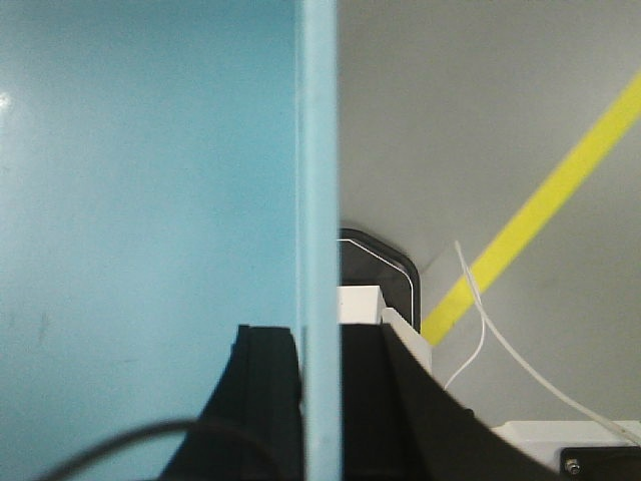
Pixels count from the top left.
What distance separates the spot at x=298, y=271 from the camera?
19.9 cm

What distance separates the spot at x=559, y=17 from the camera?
100.7 cm

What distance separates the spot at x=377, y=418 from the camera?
9.0 cm

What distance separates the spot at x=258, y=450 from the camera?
8.1 cm

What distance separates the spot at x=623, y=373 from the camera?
102.4 cm

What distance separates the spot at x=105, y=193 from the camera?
19.1 cm

